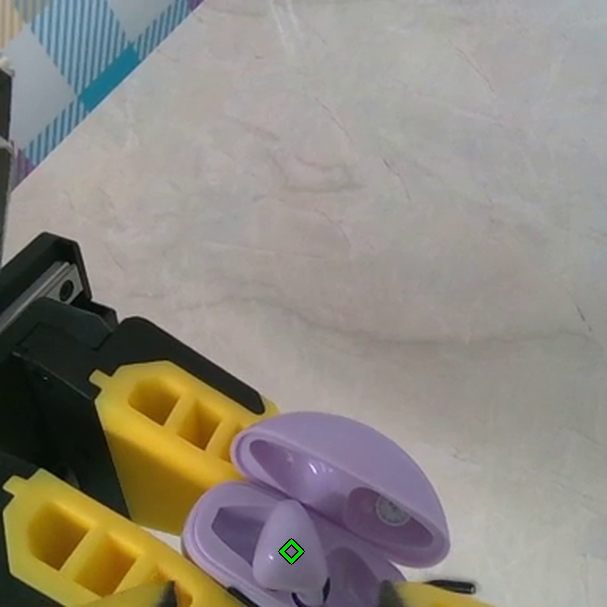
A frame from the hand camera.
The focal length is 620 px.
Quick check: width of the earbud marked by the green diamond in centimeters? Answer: 1.4
